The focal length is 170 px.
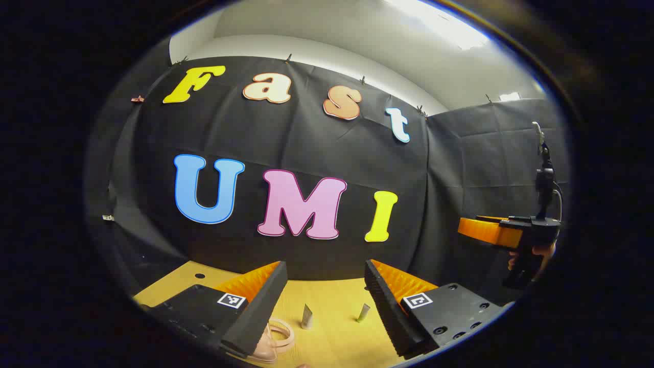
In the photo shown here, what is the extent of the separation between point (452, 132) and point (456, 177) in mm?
325

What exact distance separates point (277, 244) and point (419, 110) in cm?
131.2

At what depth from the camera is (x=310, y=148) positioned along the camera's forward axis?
68.5 cm

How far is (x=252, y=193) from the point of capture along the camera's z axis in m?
0.607

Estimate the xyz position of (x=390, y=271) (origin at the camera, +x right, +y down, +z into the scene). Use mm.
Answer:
(49, 78, 113)

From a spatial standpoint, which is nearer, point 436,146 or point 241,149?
point 241,149

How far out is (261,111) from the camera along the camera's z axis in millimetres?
615

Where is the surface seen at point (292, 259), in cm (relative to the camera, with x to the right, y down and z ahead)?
(-17.4, 37.1, 66.7)

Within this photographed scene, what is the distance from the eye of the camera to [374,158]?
31.16 inches

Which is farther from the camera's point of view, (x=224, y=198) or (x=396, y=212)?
(x=396, y=212)

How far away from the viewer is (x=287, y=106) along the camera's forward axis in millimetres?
656

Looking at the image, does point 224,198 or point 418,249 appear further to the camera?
point 418,249

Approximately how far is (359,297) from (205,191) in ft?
2.835

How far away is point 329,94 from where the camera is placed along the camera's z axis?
2.442ft

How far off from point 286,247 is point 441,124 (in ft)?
4.003

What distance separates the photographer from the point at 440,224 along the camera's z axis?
77.6cm

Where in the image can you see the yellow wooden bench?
(332, 326)

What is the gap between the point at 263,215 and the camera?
622 millimetres
